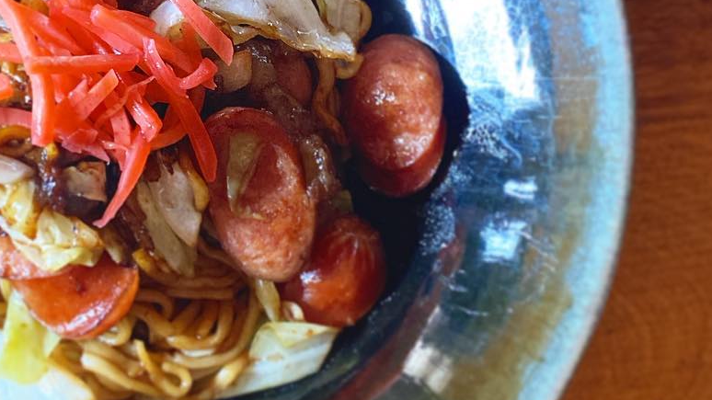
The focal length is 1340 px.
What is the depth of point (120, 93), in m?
0.234
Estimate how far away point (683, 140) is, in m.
0.293
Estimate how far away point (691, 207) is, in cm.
29.2
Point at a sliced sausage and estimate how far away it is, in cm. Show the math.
Position in the image: (259, 193)
Opposite edges: (240, 108), (280, 280)
Size in pixels = √((280 - 240)² + (280 - 108)²) = 177 px
Real size ≈ 3.3 cm
Depth = focal length × real size / size in pixels = 1340 × 3.3 / 177 = 25.0 cm
